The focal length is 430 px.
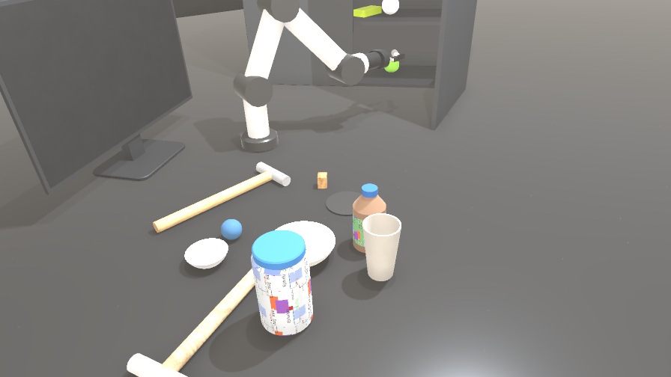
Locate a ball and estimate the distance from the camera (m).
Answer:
[231,229], 0.877 m

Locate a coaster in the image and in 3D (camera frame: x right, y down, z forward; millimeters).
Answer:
(342, 203), at (16, 34, 1001)

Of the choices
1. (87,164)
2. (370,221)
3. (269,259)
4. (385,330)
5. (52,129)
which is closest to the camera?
(269,259)

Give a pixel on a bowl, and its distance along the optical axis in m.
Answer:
[207, 253], 0.861 m

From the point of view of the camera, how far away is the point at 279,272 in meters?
0.616

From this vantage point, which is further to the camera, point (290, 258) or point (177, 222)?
point (177, 222)

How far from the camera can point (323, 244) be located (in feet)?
2.836

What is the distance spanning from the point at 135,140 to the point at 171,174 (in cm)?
16.3

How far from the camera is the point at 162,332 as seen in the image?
2.301 ft

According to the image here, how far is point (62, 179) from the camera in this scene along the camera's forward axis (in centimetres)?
96.4

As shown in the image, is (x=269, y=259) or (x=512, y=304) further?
(x=512, y=304)

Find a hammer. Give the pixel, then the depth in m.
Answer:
[223,196], 1.010 m

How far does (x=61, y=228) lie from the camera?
0.955 metres

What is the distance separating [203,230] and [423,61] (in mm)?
1323

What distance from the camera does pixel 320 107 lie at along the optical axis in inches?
60.43

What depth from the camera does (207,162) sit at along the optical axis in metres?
1.200

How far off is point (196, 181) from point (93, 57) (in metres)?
0.370

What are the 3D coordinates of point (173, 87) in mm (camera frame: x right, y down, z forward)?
(-496, -308, 1329)

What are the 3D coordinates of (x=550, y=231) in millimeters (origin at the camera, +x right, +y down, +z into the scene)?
(442, 89, 896)

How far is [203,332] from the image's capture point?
2.200 ft

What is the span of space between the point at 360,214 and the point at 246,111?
0.560 m
